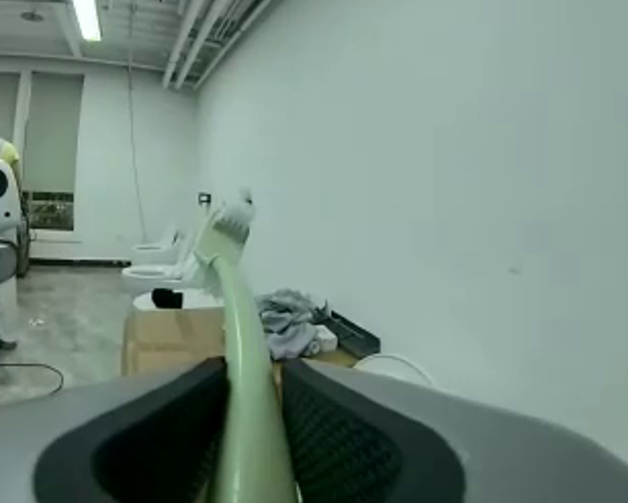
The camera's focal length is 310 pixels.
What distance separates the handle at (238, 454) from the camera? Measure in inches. That's 3.5 inches.
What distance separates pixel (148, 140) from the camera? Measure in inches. That's 124.0 inches.
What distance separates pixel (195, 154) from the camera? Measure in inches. That's 131.7 inches.
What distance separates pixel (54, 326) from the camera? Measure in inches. That's 71.9 inches.
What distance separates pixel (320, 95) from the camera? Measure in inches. That's 50.4 inches.
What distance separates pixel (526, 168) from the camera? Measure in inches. That's 25.5 inches.
